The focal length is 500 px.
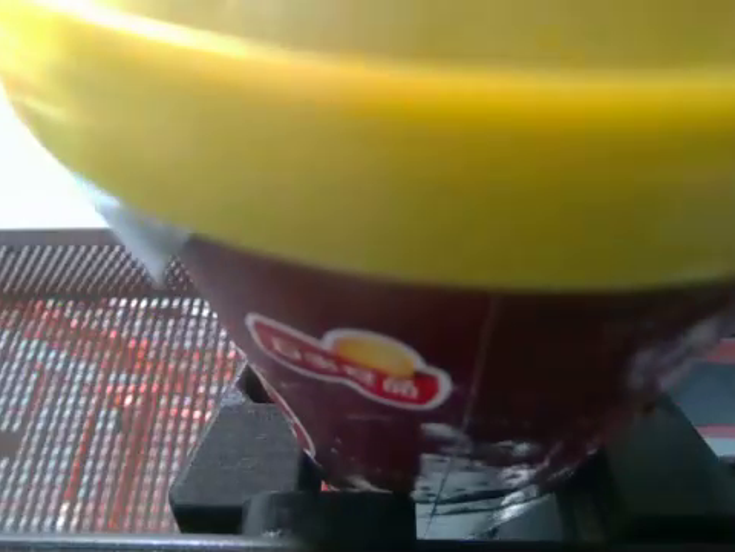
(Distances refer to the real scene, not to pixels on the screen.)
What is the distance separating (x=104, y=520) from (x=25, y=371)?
15.3 cm

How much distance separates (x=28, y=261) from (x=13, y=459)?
0.557 ft

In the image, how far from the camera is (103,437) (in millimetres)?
446

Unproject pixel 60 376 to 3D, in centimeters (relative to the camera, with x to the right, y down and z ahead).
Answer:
(-27.4, 9.0, 46.7)

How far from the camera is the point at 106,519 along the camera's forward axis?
0.423m

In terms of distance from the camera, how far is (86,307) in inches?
19.01

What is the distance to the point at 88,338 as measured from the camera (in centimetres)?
47.7

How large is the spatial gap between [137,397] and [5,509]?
127mm

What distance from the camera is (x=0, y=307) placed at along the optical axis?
1.592 ft

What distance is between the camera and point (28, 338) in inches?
18.89

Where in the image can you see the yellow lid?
[420, 169]

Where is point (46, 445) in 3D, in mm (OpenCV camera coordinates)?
(-273, 145, 446)

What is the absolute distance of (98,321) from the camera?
1.574ft

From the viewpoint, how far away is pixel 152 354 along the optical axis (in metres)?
0.469

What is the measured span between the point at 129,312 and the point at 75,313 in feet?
0.161
